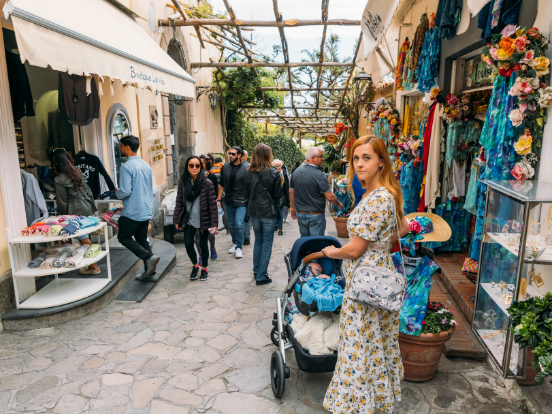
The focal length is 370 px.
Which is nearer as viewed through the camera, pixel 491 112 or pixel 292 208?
pixel 491 112

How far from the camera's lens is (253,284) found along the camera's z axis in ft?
17.0

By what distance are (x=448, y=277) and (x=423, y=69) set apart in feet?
9.21

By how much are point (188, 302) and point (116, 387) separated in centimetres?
156

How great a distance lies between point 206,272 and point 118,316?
135 cm

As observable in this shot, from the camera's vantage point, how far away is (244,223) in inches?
253

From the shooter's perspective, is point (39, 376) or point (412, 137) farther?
point (412, 137)

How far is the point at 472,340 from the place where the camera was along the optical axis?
11.4ft

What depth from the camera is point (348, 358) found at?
2.39 meters

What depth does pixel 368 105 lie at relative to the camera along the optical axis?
31.1 feet

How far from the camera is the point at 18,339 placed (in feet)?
12.6

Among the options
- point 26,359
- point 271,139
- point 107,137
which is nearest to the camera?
point 26,359

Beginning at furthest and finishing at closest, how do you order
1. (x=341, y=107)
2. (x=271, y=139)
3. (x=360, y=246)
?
(x=271, y=139)
(x=341, y=107)
(x=360, y=246)

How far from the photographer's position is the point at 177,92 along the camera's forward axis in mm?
5976

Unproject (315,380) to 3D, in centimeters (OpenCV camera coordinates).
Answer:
(34, 146, 319)

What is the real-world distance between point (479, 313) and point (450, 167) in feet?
7.44

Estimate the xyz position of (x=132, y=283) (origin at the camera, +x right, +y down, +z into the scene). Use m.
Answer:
(-1.94, 1.02, 5.13)

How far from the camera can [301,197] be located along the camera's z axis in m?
4.91

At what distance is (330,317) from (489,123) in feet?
6.94

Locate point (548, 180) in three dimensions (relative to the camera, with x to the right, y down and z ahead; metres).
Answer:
(1.98, -0.20, 2.59)

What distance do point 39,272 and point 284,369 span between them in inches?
117

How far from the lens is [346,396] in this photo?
2.42 m
